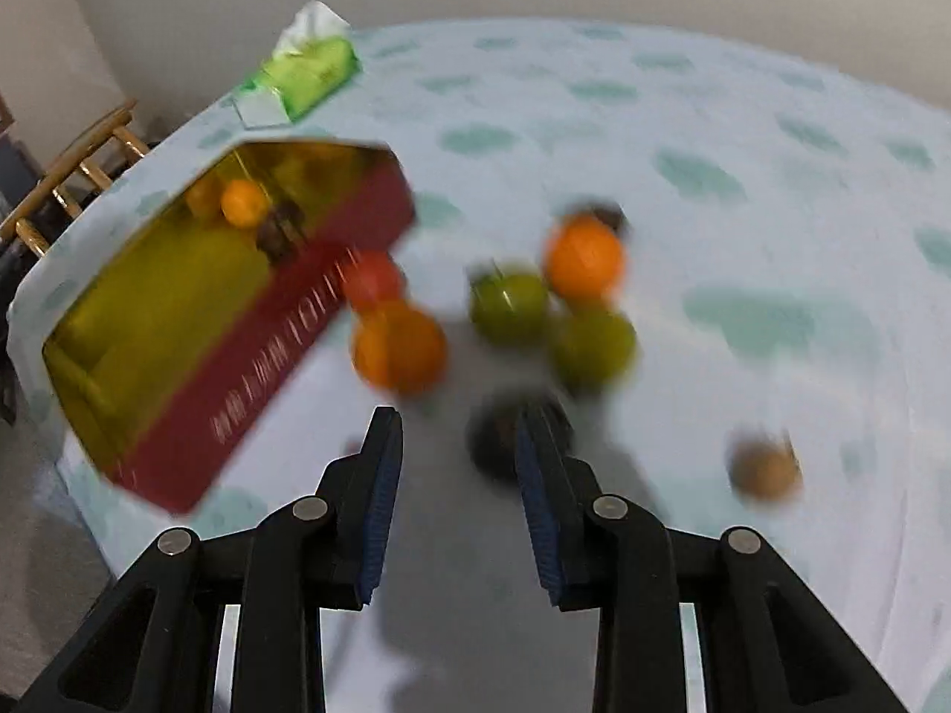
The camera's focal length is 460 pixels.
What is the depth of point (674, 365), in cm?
18.4
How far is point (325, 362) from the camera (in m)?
0.227
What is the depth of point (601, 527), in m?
0.071
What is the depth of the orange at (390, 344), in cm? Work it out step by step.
Physical size ≈ 4.1 cm
Edge pixels: (356, 333), (446, 363)
Size in the image = sqrt((446 - 356)^2 + (363 - 333)^2) = 95 px
Distance = focal length * physical size / size in the image = 460 * 4.1 / 95 = 19.9 cm
